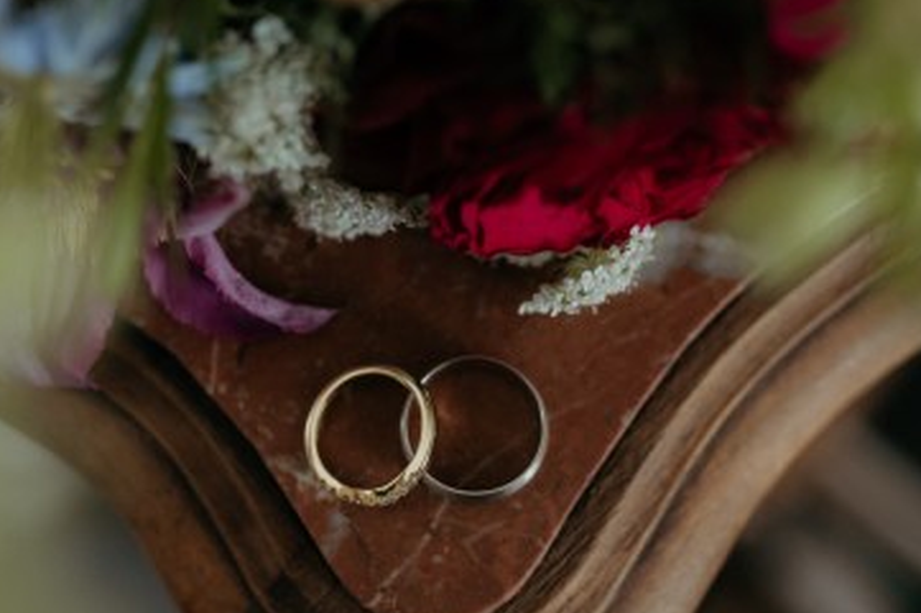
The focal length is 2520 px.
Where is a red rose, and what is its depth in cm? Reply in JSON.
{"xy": [598, 180], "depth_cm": 34.9}
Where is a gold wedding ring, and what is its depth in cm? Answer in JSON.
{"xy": [404, 473], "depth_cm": 40.7}
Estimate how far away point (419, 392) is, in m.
0.412
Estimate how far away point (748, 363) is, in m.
0.433
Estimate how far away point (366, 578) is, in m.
0.408
